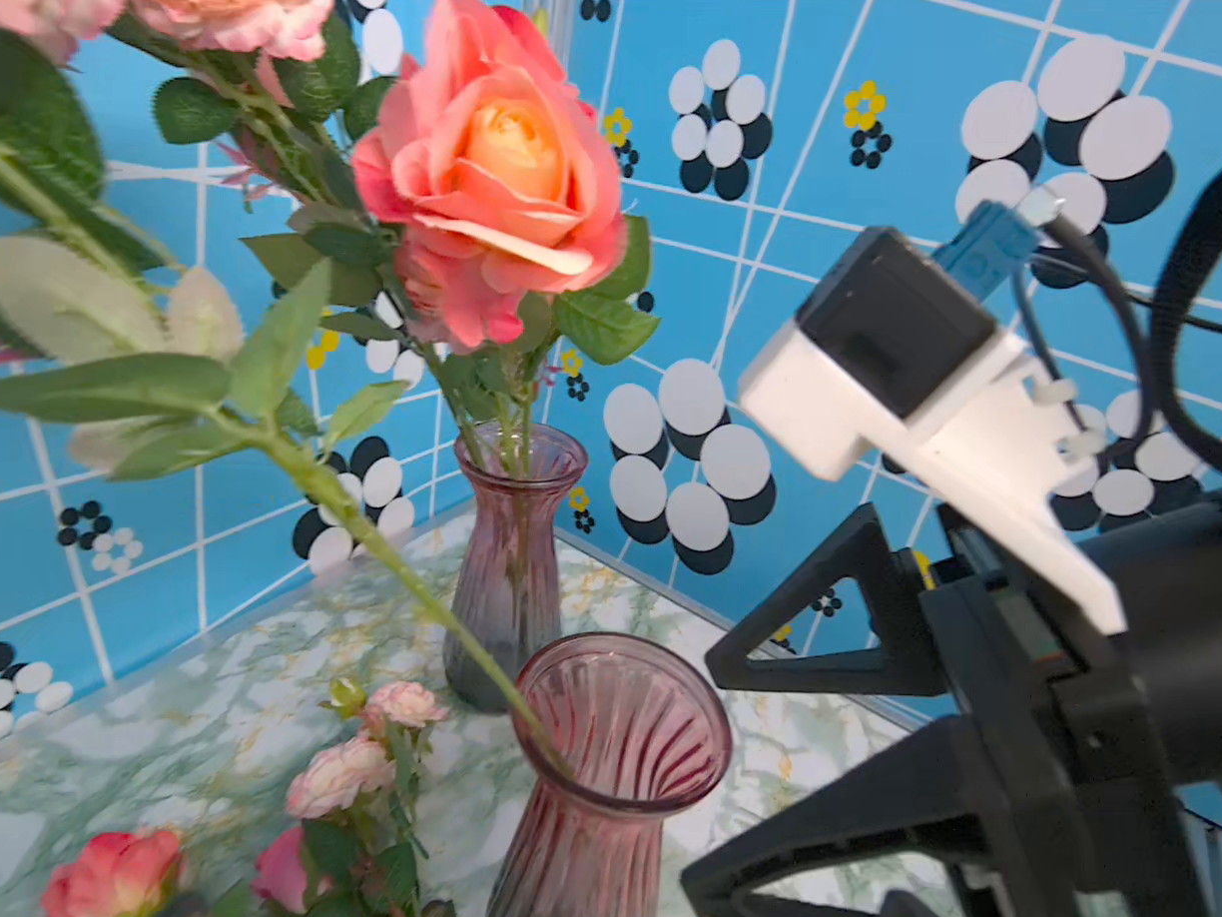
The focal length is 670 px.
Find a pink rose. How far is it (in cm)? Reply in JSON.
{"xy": [487, 165], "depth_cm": 18.5}
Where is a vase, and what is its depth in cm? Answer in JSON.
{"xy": [633, 714], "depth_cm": 34.1}
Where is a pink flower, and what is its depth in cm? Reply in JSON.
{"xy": [108, 893], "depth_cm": 37.6}
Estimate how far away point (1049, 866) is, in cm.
11.7
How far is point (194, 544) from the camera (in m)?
0.61
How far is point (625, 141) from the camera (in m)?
0.68
